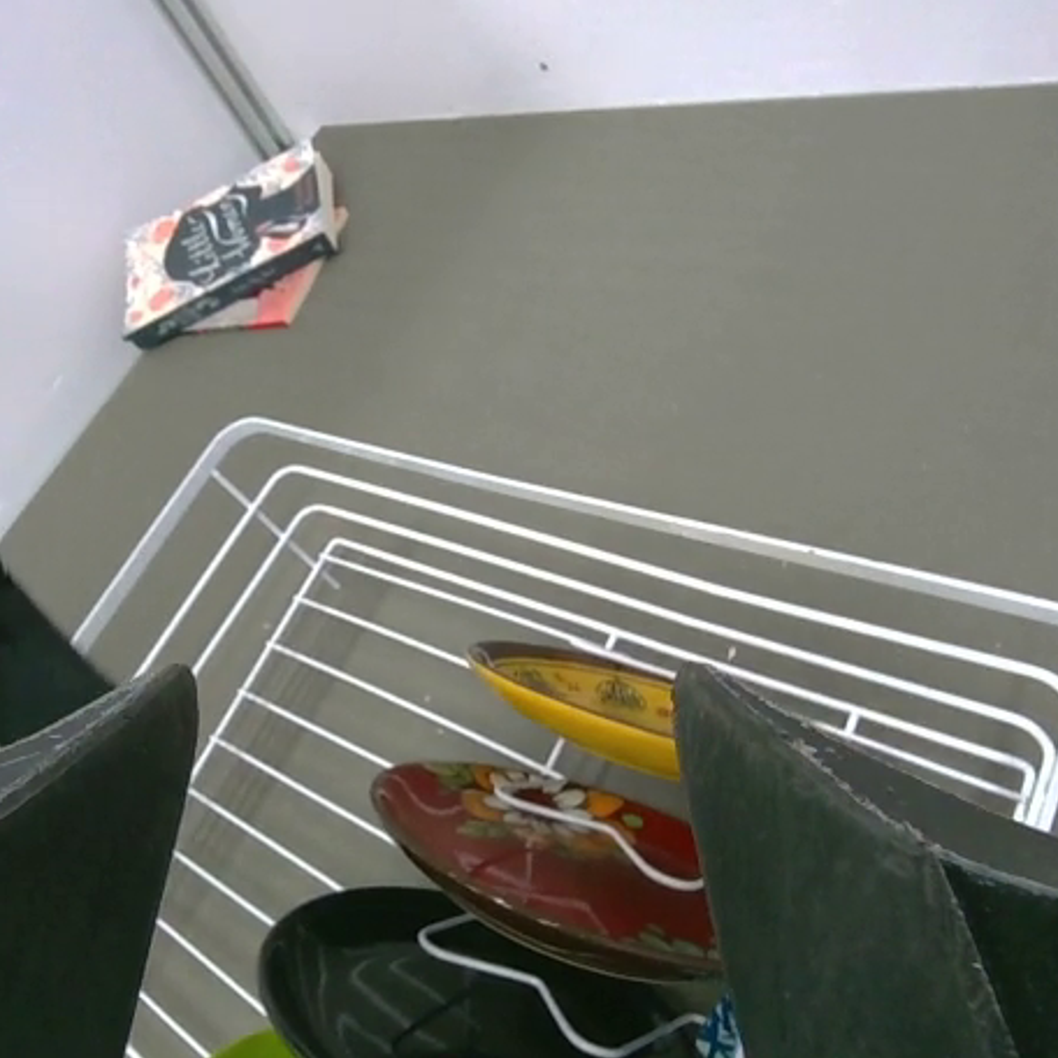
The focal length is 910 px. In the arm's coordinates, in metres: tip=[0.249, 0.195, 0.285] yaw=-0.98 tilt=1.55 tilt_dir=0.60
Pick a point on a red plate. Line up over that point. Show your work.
Red plate: at (558, 887)
Spot straight below the gripper: (650, 931)
Gap right in the picture ~ -0.025 m
Gap up in the picture ~ 0.016 m
Picture right, in the arm's axes = (cos(yaw), sin(yaw)) = (cos(-0.98), sin(-0.98)) = (0.557, -0.830)
Picture up, in the arm's axes = (-sin(yaw), cos(yaw)) = (0.830, 0.557)
Move = gap right * picture right + gap up * picture up = -0.025 * (0.557, -0.830) + 0.016 * (0.830, 0.557) = (-0.001, 0.030) m
Target = tip + move = (0.249, 0.195) + (-0.001, 0.030) = (0.248, 0.225) m
Distance to move = sqrt((-0.001)**2 + 0.030**2) = 0.030 m
Lined up to begin with (within 0.02 m)? 0.030 >= 0.02, so no
